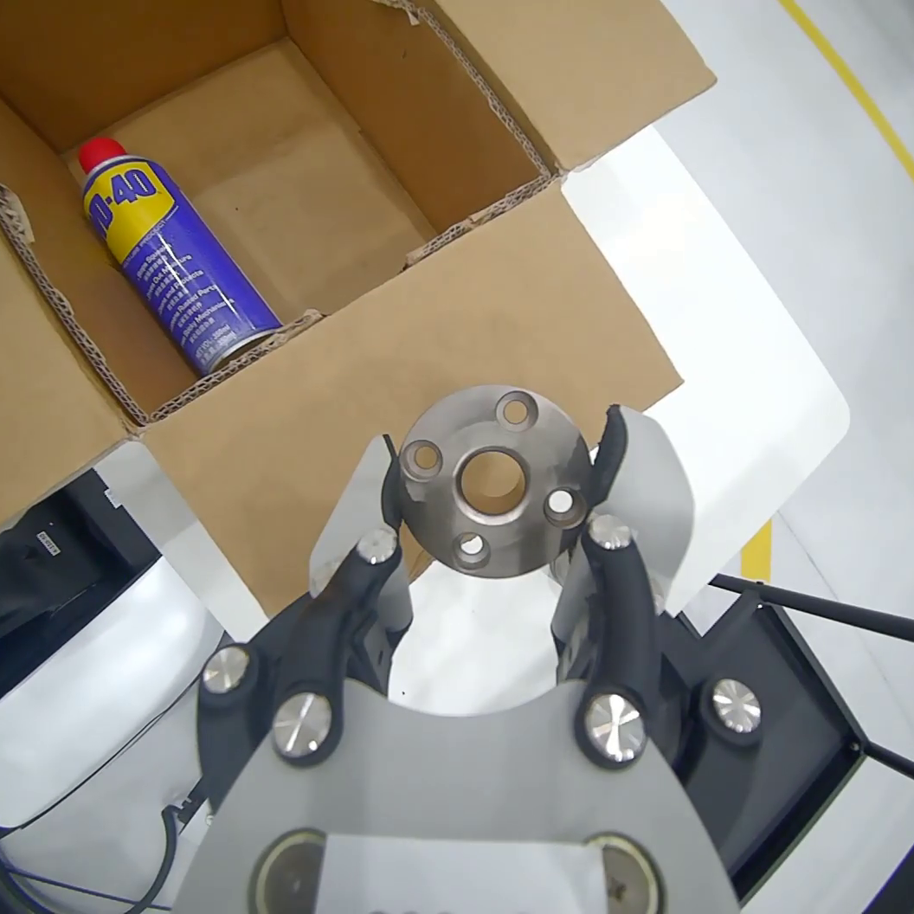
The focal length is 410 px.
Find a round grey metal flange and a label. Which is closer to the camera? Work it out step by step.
Round grey metal flange: pixel (480, 541), depth: about 11.9 cm
Label: pixel (365, 874), depth: about 4.4 cm
Depths: 4.4 < 11.9
Closer to the camera: label
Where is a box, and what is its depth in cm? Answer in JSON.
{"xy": [376, 160], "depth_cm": 34.4}
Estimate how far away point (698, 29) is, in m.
1.226
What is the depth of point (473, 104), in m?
0.218
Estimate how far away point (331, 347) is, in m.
0.182
